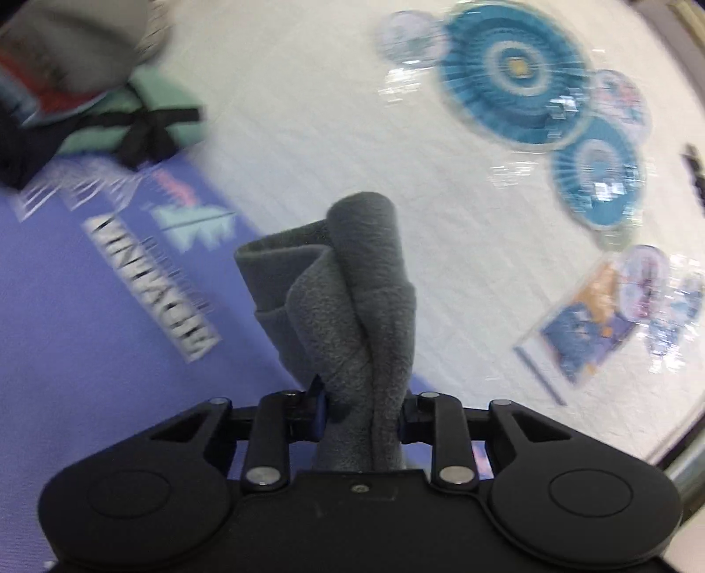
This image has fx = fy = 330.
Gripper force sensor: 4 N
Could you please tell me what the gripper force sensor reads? 4 N
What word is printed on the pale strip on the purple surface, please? VINTAGE
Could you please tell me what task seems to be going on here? Gripping and handling a grey cloth
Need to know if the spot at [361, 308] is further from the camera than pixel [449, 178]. No.
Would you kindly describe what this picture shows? A black two-jawed gripper holds a folded grey fleecy cloth above a purple surface with printed lettering and a white surface with blue round decorations, with more fabric items at the upper left.
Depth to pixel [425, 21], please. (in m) 0.400 meters.
